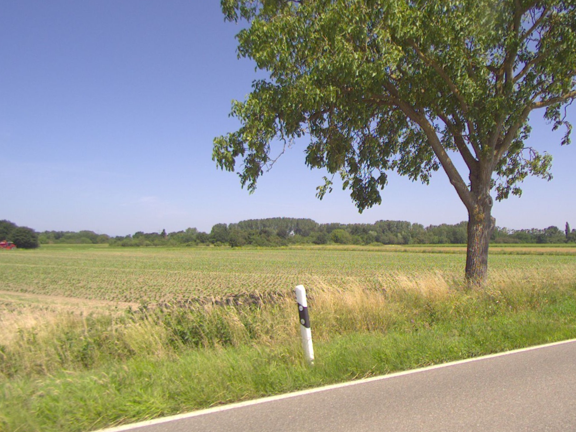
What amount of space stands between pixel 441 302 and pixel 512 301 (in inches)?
106

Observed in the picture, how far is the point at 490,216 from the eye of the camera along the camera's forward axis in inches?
444

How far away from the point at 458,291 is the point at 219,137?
5891 mm

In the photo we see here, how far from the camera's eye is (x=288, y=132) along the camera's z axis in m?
8.76

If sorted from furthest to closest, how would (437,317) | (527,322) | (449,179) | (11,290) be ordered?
1. (11,290)
2. (449,179)
3. (437,317)
4. (527,322)

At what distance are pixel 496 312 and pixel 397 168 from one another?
912 centimetres

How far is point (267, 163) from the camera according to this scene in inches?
340

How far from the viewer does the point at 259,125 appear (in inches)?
322

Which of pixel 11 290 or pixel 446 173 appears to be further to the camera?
pixel 11 290

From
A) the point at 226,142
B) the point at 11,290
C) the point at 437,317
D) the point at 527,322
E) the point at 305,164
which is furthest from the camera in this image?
the point at 11,290

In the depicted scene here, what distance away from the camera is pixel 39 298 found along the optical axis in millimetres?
18184

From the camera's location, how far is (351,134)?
491 inches

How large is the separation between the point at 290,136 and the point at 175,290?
44.2 ft

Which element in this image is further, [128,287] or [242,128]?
[128,287]

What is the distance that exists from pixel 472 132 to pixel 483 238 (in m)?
2.78

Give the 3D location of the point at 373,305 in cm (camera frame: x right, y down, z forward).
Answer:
(149, 150, 733)

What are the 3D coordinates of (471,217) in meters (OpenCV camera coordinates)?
(4.96, 0.04, 11.25)

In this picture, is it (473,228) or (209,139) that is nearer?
(209,139)

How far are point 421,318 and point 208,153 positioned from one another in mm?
5198

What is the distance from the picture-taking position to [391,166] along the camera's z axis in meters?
16.7

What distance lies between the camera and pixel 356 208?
11.6 meters

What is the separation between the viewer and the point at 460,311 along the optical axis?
26.2 ft

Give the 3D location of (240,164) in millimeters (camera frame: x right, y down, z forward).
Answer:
(-1064, -1140, 10103)
